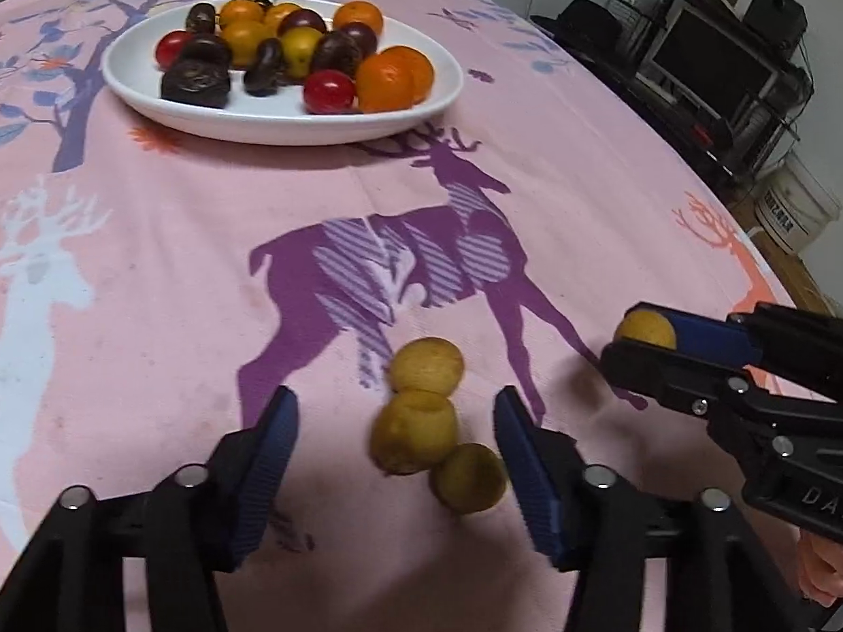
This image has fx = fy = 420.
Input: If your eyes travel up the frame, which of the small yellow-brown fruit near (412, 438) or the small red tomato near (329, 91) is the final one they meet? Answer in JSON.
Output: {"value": "the small red tomato"}
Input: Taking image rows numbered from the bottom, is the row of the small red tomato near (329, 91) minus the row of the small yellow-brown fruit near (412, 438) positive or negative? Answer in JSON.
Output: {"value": "positive"}
